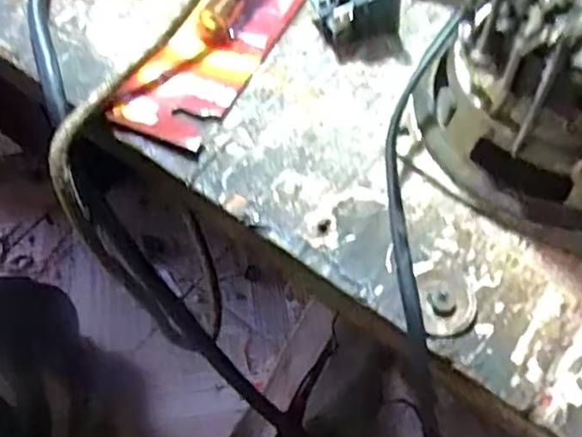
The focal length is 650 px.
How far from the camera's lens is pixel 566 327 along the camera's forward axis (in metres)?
0.205

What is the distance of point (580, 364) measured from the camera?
20.0 centimetres

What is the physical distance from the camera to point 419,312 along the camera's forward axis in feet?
0.673

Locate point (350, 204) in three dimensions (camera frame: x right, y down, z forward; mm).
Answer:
(20, -5, 228)

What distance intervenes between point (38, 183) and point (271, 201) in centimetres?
111.4

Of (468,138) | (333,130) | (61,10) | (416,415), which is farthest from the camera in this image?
(416,415)

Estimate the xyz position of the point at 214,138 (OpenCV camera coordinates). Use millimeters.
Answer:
(-29, -30, 240)

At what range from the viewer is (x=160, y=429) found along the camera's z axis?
1.052 meters

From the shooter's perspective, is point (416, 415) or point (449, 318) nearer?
point (449, 318)

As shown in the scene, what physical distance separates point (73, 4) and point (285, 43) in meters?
0.095

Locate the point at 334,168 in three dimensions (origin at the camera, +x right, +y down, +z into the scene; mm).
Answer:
(15, -18, 234)

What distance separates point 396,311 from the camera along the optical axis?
0.208 m

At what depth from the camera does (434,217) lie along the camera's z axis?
0.226 m

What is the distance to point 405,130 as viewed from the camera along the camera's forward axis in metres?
0.240

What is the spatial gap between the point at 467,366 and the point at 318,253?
57 millimetres

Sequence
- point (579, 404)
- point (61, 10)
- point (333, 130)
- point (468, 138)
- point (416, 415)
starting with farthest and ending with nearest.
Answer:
point (416, 415) → point (61, 10) → point (333, 130) → point (468, 138) → point (579, 404)

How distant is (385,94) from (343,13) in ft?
0.118

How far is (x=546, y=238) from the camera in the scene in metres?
0.219

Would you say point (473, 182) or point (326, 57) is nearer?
point (473, 182)

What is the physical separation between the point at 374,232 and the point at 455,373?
51 millimetres

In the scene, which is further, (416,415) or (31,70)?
(416,415)

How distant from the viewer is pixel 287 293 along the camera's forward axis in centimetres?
107.2

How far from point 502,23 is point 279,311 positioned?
90.2 cm
